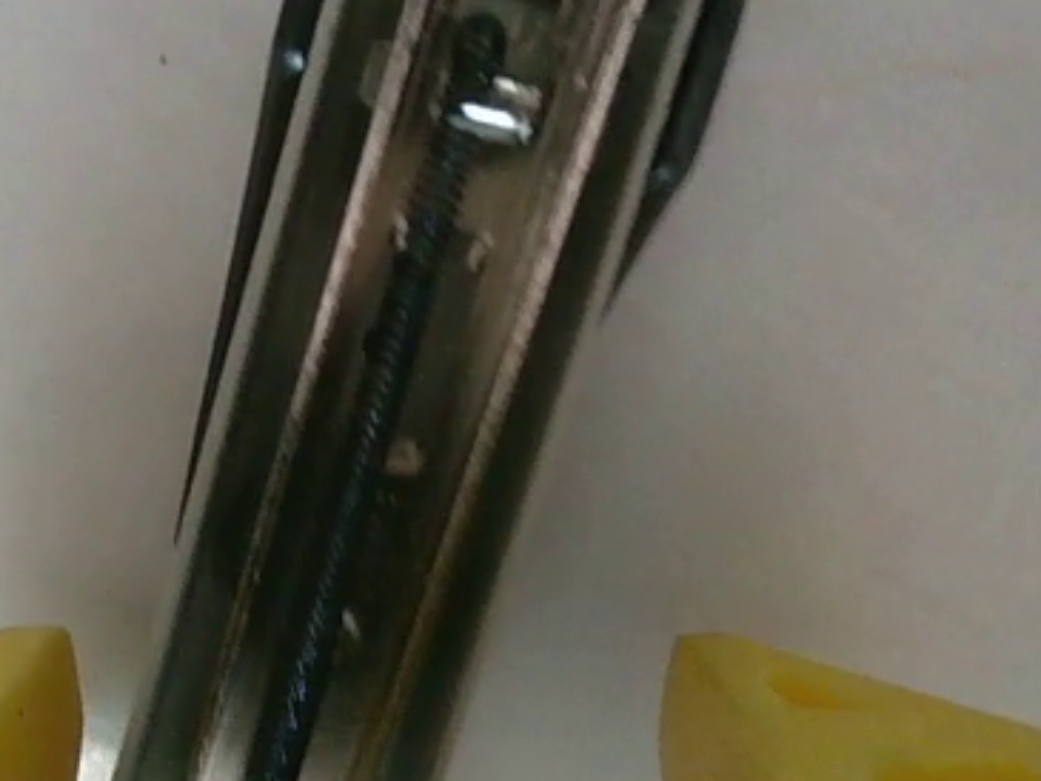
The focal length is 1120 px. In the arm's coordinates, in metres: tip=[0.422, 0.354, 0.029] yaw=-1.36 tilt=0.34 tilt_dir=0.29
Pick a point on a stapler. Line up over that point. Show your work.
Stapler: at (449, 314)
Going straight down, the gripper lands at: (372, 682)
Gap right in the picture ≈ 0.005 m
Gap up in the picture ≈ 0.034 m
Picture right, in the arm's axes = (cos(yaw), sin(yaw)) = (cos(-1.36), sin(-1.36)) = (0.209, -0.978)
Picture up, in the arm's axes = (-sin(yaw), cos(yaw)) = (0.978, 0.209)
Move = gap right × picture right + gap up × picture up = 0.005 × (0.209, -0.978) + 0.034 × (0.978, 0.209) = (0.034, 0.002) m
New position = tip + move = (0.422, 0.354) + (0.034, 0.002) = (0.456, 0.356) m
Length of the move = √(0.034² + 0.002²) = 0.034 m
Lined up before moving (within 0.02 m)? 0.034 ≥ 0.02, so no
